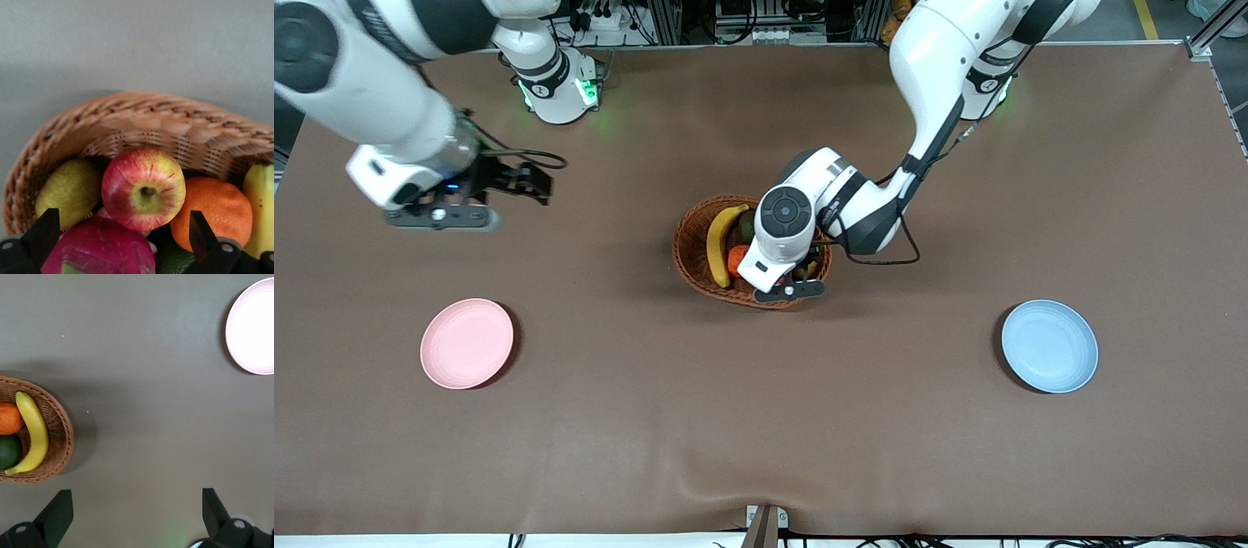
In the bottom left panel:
### How far from the tips of my gripper is the dark green fruit at (3, 451)? Tell me briefly.
444 mm, roughly.

